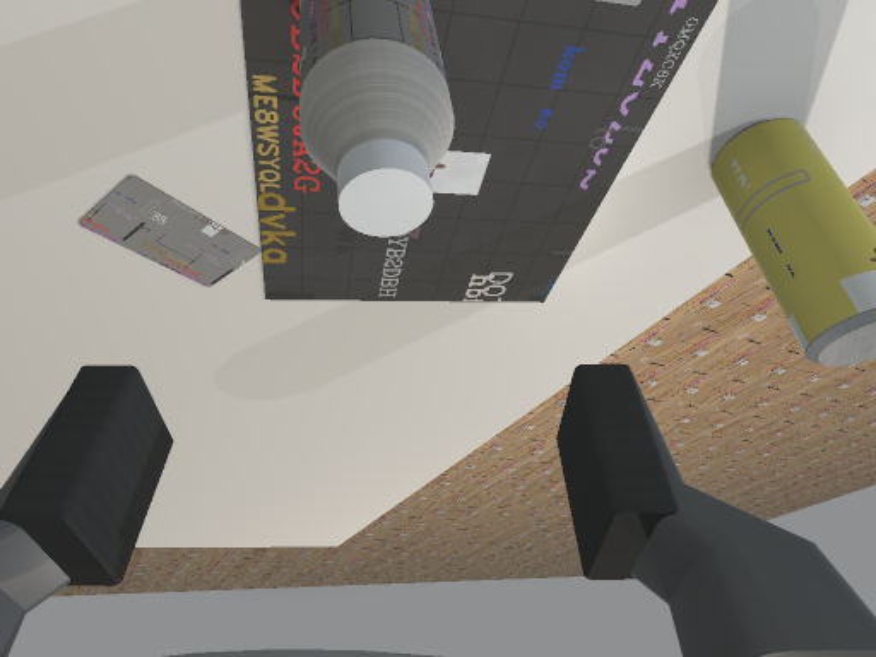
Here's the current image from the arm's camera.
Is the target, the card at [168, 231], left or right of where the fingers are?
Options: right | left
left

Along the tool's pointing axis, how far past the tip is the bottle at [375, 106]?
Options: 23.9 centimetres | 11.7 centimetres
11.7 centimetres

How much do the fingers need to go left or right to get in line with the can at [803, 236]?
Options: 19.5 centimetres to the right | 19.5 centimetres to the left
19.5 centimetres to the right

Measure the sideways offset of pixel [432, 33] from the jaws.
1.3 centimetres to the right.

